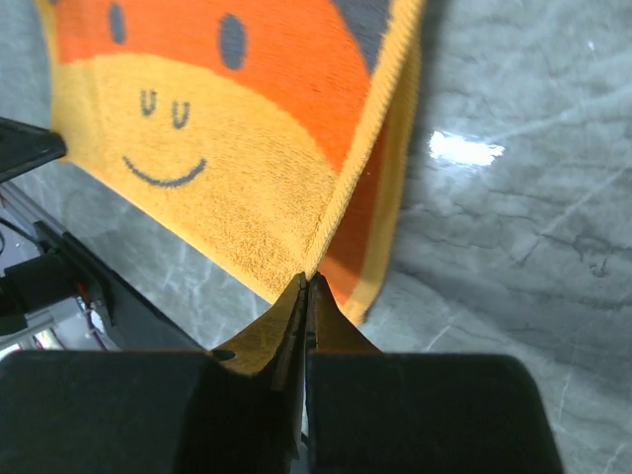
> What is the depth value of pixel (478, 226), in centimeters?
around 13 cm
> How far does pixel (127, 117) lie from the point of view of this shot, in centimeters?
around 23 cm
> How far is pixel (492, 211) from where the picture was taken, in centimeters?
around 13 cm
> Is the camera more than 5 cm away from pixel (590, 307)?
yes
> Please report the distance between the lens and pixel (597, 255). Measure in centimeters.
around 11 cm
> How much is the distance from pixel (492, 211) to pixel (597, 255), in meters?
around 0.03 m
